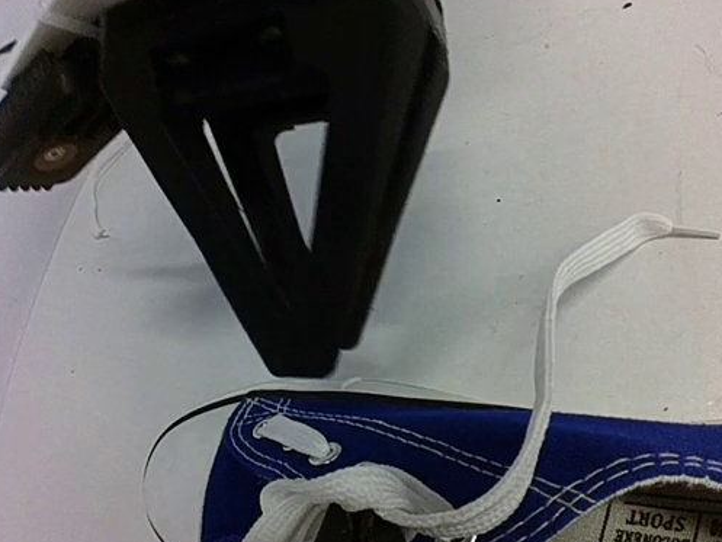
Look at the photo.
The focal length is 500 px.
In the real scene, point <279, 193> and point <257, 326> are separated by 0.04 m, point to point.
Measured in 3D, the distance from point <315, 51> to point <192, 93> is 0.03 m.
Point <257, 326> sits 0.10 m from the camera.
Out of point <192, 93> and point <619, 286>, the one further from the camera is point <619, 286>.
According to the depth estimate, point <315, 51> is 0.08 m from the camera.
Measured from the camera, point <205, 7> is 0.08 m away.
